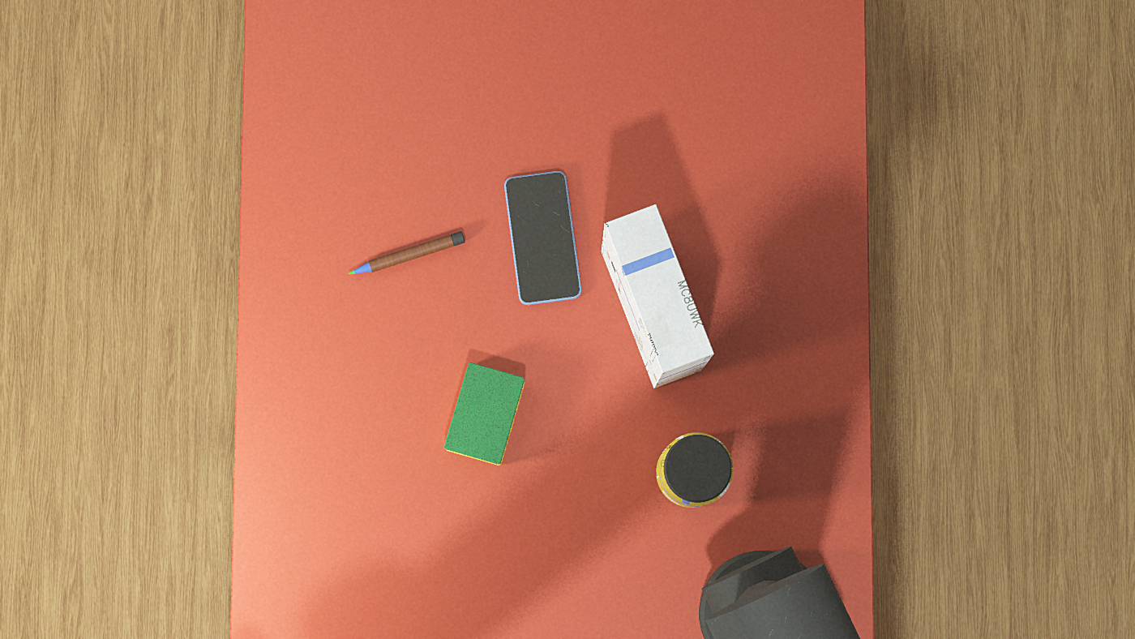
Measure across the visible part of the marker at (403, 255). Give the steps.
Physical span ≈ 13.5 cm
Edge pixels: (348, 273), (463, 236)
Span in the image = √((463 − 348)² + (273 − 236)²) = 121 px
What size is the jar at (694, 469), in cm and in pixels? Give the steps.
Physical span ≈ 8.2 cm
Edge pixels: (657, 482), (730, 457)
Span in the image = √((730 − 657)² + (482 − 457)²) = 77 px
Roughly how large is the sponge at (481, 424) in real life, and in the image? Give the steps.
Physical span ≈ 10.1 cm
Edge pixels: (472, 457), (497, 369)
Span in the image = √((497 − 472)² + (457 − 369)²) = 91 px
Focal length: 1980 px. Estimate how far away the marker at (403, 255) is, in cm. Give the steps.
Distance from the camera = focal length × physical span ÷ span in the image = 1980 × 13.5 ÷ 121 = 220.9 cm
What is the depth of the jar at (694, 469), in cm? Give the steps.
Distance from the camera = focal length × physical span ÷ span in the image = 1980 × 8.2 ÷ 77 = 210.9 cm
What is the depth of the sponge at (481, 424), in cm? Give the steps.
Distance from the camera = focal length × physical span ÷ span in the image = 1980 × 10.1 ÷ 91 = 219.8 cm
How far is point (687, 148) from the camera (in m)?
2.245
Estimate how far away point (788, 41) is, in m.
2.259
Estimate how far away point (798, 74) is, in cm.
225.5
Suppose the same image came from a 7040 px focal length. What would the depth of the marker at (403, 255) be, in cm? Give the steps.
Distance from the camera = focal length × physical span ÷ span in the image = 7040 × 13.5 ÷ 121 = 785.5 cm
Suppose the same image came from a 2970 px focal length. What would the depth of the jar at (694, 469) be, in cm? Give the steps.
Distance from the camera = focal length × physical span ÷ span in the image = 2970 × 8.2 ÷ 77 = 316.3 cm
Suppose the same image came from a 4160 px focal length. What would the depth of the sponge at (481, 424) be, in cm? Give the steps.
Distance from the camera = focal length × physical span ÷ span in the image = 4160 × 10.1 ÷ 91 = 461.7 cm
